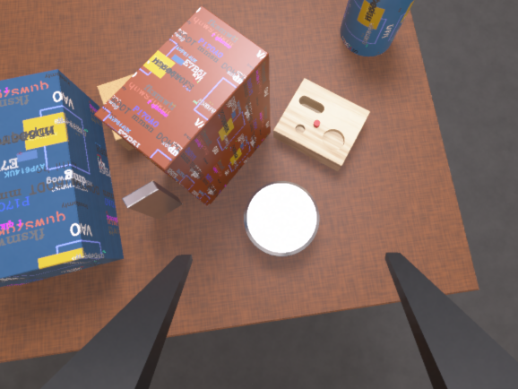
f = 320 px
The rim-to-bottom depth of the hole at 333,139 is 7 mm.
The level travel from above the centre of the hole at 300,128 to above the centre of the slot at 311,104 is 36 mm.
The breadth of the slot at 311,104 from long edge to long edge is 14 mm.
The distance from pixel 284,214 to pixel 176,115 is 163 mm.
